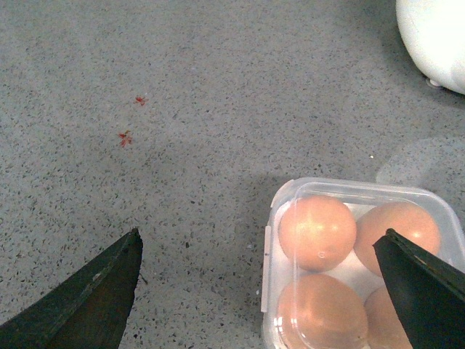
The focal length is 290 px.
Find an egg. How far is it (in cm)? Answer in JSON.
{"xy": [317, 225], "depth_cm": 14.5}
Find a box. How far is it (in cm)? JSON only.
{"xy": [294, 190], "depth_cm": 15.7}
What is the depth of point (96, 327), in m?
0.072
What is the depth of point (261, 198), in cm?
21.8
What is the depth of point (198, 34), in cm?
33.7
